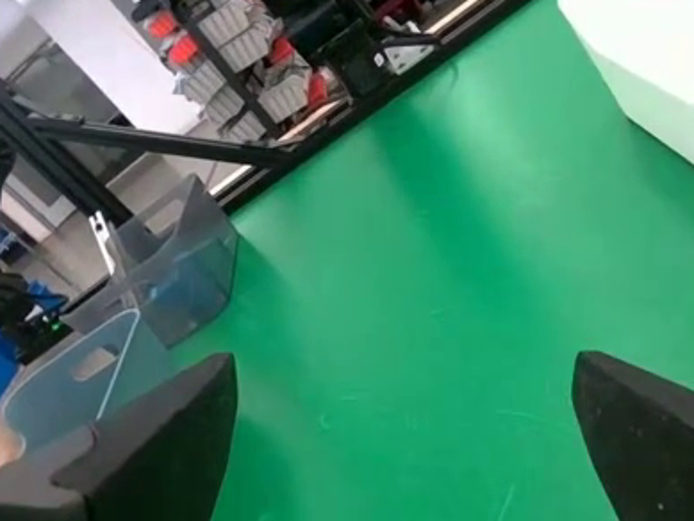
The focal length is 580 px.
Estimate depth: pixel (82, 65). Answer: Pixel (82, 65) sits about 4663 mm away.
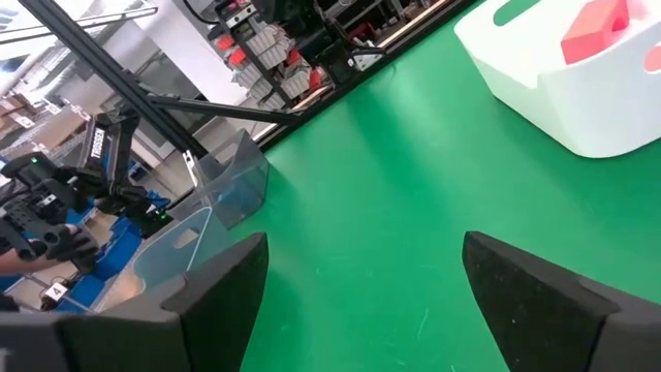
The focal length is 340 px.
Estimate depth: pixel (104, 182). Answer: Pixel (104, 182) sits about 732 mm away.
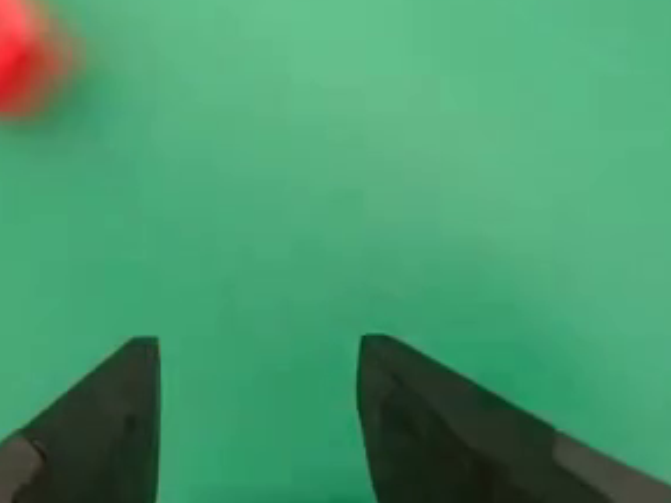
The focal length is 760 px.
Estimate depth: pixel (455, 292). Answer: Pixel (455, 292) sits about 189 mm away.
